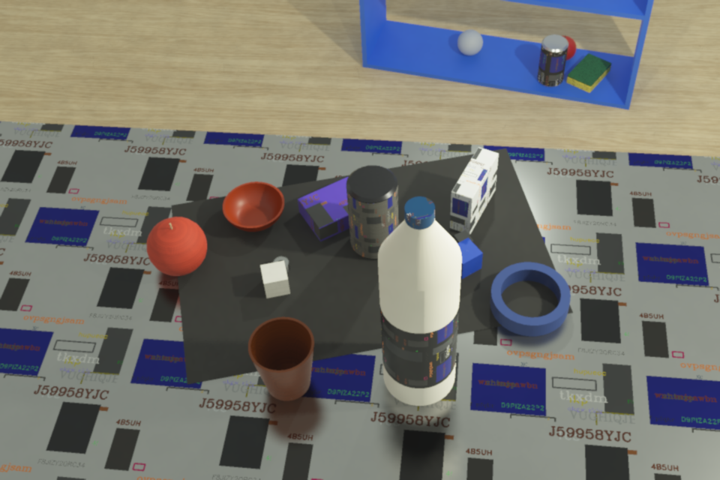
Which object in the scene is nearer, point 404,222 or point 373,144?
point 404,222

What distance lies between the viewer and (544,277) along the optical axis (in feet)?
4.157

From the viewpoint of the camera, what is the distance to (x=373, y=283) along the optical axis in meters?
1.294

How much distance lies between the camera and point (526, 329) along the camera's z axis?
1219 mm

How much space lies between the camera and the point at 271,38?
8.816 feet

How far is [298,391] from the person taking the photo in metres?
1.171

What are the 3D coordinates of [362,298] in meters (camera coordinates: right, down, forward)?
(0.003, 0.076, 1.279)

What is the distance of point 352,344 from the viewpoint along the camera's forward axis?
4.046 feet

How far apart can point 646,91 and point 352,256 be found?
4.712ft

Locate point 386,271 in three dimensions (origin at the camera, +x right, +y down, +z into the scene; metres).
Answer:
(0.027, 0.032, 1.006)

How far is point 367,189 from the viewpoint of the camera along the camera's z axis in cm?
123.6

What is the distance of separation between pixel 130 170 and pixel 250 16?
140.8cm

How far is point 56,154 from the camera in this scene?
1.477 metres

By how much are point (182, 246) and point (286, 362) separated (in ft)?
0.678

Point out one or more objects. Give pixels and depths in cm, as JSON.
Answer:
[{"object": "box", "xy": [473, 190], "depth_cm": 128.9}, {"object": "block", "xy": [275, 279], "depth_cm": 126.5}]

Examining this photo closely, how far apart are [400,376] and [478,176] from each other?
31.8cm

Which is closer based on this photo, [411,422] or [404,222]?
[404,222]

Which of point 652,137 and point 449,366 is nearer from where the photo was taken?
point 449,366
